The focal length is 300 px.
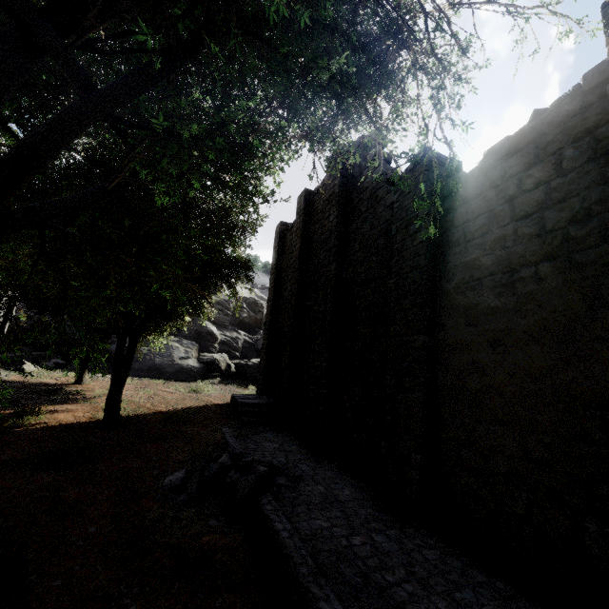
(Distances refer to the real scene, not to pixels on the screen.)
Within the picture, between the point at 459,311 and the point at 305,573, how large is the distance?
5.58 metres

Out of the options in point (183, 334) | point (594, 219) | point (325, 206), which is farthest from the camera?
point (183, 334)

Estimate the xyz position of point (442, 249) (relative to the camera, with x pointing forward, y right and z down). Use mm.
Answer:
(7508, 3414, -1349)

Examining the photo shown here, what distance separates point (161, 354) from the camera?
992 inches

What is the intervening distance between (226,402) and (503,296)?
52.9ft

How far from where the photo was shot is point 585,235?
4715 millimetres

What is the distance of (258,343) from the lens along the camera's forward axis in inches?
1323

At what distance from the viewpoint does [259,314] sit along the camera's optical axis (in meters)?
37.4

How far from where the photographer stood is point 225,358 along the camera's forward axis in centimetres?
2797

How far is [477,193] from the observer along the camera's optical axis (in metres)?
6.79

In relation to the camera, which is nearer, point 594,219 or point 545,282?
point 594,219

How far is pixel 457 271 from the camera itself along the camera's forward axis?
22.9ft

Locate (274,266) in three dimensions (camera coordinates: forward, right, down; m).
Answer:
(21.59, -2.13, -2.67)

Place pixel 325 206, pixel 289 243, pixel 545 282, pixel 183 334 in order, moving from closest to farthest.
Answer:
pixel 545 282 → pixel 325 206 → pixel 289 243 → pixel 183 334

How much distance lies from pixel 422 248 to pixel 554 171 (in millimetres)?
2846

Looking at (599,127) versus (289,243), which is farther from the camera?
(289,243)

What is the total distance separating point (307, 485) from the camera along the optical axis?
800 centimetres

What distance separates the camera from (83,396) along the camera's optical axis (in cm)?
1471

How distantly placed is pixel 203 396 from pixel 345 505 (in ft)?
47.1

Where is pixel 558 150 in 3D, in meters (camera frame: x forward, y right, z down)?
(5.30, 4.41, -2.68)

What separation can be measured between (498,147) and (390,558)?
817 cm

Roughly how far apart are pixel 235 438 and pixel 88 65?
38.6ft

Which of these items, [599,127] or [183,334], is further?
[183,334]
